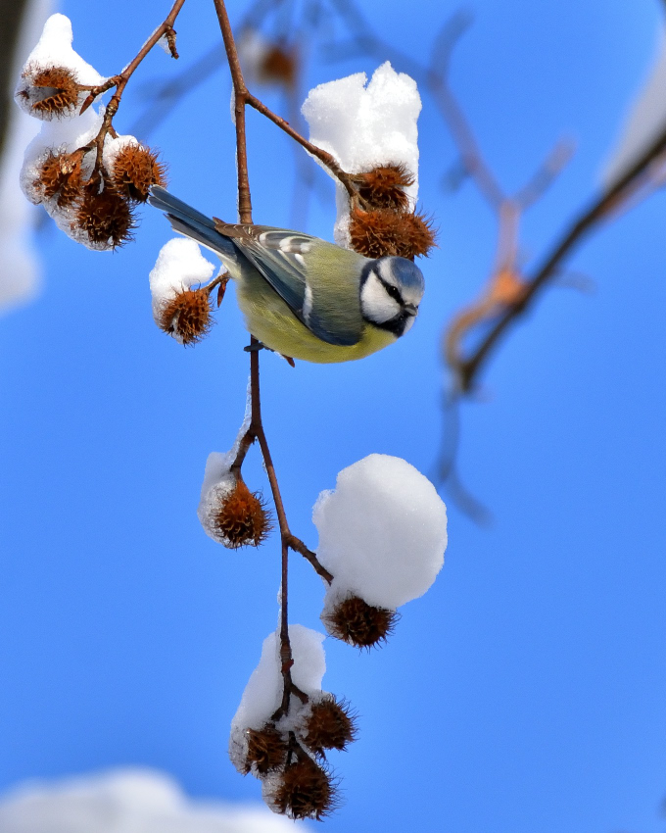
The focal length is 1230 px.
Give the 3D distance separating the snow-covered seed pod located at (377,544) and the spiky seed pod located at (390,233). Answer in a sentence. I get 11.2 cm.
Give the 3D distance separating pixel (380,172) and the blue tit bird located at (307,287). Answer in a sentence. I get 6.9 cm.
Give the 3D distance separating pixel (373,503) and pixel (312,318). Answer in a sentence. I get 11.7 cm.
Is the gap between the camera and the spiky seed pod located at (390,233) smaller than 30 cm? No
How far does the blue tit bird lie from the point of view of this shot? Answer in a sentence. That's 50.5 cm.
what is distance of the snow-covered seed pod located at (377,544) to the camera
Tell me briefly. Close to 41.2 cm.
